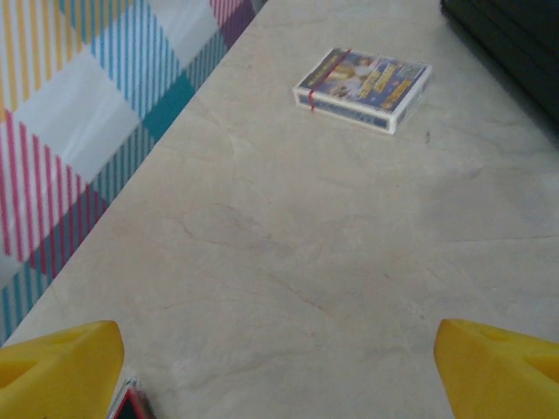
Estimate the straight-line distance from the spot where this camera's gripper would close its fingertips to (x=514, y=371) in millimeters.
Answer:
53

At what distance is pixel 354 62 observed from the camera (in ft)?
0.900

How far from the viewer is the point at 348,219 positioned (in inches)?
8.49

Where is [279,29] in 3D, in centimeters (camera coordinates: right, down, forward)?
(0.5, -19.9, 37.3)

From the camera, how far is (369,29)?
1.082 feet

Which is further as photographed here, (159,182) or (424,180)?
(159,182)

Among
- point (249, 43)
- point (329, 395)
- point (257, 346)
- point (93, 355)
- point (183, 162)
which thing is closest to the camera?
point (93, 355)

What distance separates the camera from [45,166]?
0.940 ft

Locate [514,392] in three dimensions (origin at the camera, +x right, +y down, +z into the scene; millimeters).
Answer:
(46, 35, 65)

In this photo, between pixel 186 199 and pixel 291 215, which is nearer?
pixel 291 215

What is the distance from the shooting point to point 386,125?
0.241m

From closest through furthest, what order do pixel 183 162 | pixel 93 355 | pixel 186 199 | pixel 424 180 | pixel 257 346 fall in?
pixel 93 355 < pixel 257 346 < pixel 424 180 < pixel 186 199 < pixel 183 162

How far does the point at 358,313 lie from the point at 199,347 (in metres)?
0.091

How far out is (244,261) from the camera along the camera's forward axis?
0.218 meters

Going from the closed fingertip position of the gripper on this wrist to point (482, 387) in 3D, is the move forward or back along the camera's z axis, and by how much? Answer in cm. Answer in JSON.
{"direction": "back", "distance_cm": 1.9}

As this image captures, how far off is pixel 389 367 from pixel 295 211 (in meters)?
0.107

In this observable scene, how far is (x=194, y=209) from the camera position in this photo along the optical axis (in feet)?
0.832

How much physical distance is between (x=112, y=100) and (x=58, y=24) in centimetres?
7.3

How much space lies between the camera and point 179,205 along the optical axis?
0.260 meters

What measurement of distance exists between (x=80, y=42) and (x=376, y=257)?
0.976 feet

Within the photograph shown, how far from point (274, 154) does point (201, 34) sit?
0.814 ft

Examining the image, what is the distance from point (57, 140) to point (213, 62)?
23.0 cm

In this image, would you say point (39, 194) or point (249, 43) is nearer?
point (39, 194)

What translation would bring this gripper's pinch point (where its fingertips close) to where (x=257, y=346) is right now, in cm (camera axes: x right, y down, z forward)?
(-1.0, 3.9, 9.2)

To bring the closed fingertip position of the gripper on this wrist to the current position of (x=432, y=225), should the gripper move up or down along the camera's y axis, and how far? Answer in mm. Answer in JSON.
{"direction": "up", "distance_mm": 26}

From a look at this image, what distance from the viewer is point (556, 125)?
0.192 meters

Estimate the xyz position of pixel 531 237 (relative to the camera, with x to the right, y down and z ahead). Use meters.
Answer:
(0.137, 0.015, 0.181)
